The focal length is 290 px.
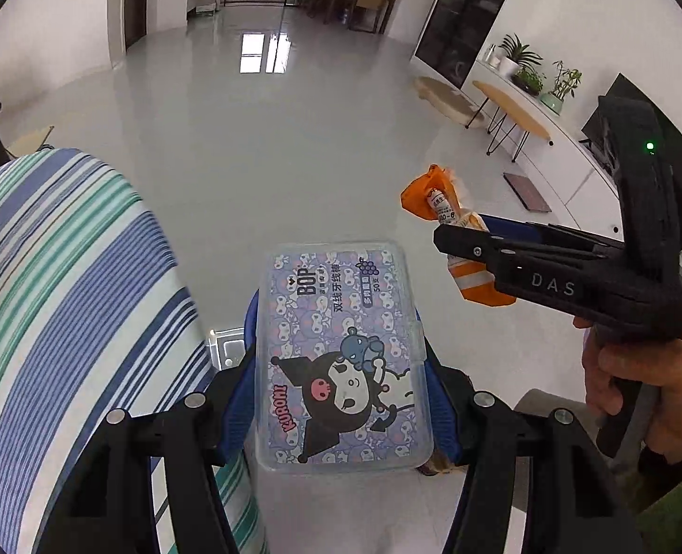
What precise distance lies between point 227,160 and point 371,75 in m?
1.355

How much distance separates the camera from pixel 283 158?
0.931 m

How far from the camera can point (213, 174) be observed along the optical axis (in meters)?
0.826

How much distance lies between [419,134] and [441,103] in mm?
492

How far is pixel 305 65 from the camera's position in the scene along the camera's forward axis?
148.7cm

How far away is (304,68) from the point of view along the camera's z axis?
57.22 inches

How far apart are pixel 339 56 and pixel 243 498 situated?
7.958 ft

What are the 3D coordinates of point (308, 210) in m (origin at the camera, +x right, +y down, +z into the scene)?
(-0.095, -0.193, 0.828)

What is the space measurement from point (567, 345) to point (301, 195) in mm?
1096

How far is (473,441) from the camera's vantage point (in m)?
0.061

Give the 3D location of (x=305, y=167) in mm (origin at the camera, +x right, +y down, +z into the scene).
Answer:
(-120, -373, 928)

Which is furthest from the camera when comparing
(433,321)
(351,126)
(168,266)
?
(351,126)

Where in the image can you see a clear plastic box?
(342, 359)

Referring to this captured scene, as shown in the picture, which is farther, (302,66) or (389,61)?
(389,61)

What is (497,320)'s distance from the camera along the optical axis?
792 mm

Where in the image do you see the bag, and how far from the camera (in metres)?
(436, 199), 0.178 metres

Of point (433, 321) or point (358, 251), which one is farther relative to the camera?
point (433, 321)

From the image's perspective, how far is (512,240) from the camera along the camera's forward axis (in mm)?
128

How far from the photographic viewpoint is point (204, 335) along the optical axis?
0.139 metres
